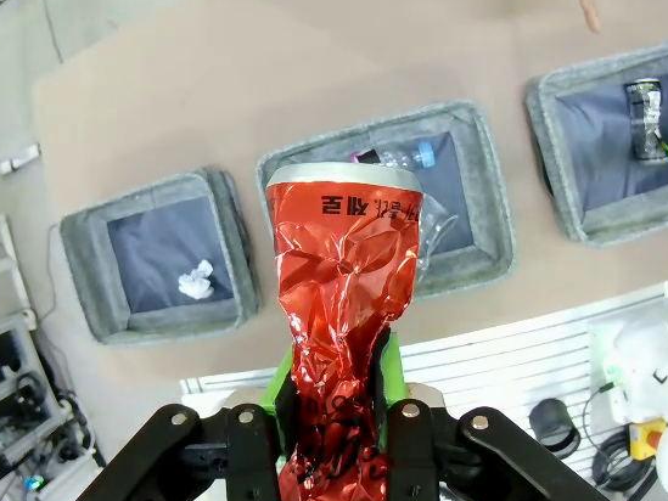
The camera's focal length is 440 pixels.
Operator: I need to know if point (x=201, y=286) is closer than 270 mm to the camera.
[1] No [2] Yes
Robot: 1
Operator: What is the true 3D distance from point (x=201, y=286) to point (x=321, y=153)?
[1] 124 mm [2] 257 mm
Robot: 2
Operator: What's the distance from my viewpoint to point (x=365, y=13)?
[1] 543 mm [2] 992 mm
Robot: 1
